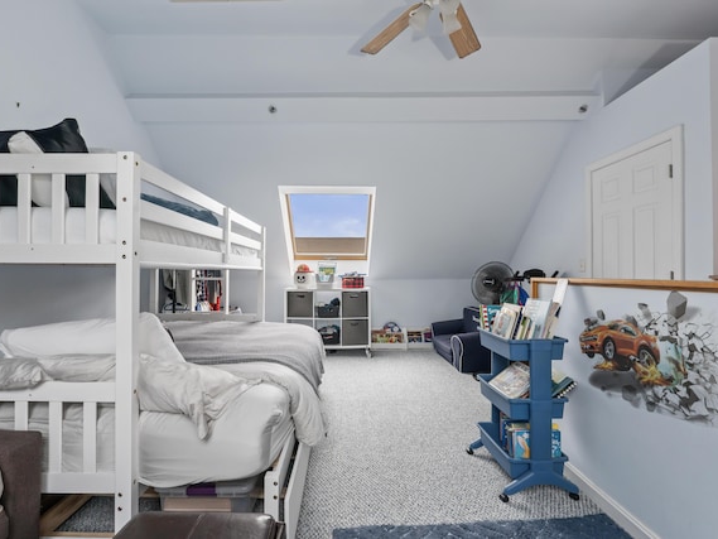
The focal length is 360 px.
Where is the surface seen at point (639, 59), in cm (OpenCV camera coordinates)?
(236, -177, 308)

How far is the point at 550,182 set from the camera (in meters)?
4.09

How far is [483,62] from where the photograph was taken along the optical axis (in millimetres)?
3083

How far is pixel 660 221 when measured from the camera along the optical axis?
2574 mm

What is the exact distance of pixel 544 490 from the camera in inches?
70.6

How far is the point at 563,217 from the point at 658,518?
3036mm

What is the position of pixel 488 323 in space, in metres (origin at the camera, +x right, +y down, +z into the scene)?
(0.77, 0.32, 2.13)

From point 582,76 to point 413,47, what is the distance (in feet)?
5.17

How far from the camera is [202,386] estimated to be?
1263mm

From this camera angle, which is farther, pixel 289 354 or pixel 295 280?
pixel 295 280

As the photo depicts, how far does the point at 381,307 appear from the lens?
17.2 feet

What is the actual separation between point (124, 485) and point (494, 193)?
421 centimetres

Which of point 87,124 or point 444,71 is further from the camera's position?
point 444,71

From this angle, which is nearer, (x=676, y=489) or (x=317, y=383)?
(x=676, y=489)

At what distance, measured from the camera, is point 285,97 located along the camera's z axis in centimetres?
330

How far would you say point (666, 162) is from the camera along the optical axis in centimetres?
252

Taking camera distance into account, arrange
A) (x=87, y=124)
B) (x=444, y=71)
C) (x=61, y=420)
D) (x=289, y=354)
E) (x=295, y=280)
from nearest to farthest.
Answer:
(x=61, y=420) < (x=289, y=354) < (x=87, y=124) < (x=444, y=71) < (x=295, y=280)

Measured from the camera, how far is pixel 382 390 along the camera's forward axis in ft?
10.9

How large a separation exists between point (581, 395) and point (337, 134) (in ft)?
9.95

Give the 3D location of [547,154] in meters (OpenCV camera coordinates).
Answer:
(1.99, -1.22, 3.85)

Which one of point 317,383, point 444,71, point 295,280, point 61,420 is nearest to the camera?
point 61,420

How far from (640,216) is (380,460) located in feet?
8.56

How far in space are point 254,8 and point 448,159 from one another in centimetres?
231
